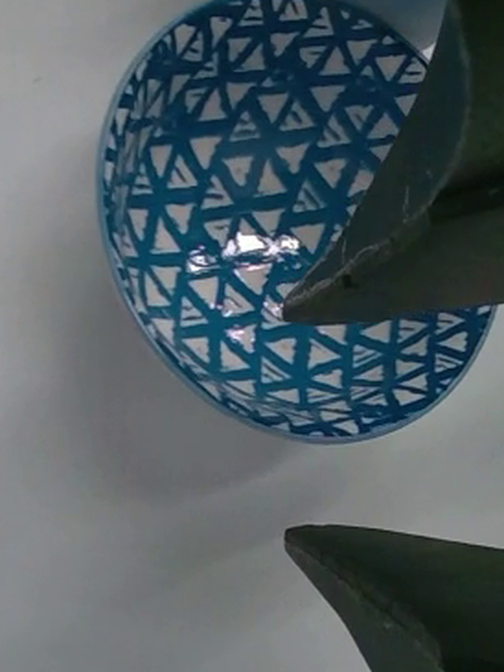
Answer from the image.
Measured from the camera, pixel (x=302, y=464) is 9 inches away.
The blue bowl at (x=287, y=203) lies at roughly 9 inches from the camera.
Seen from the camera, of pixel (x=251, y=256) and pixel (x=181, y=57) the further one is pixel (x=251, y=256).
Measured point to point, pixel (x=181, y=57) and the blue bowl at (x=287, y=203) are 2 inches apart.
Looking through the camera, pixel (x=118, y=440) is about 8 inches away.
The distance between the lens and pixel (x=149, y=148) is 8 inches.
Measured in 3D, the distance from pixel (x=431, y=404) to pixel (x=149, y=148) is 4 inches.
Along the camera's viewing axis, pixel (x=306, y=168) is 9 inches out.
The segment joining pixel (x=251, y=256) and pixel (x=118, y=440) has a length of 3 inches.
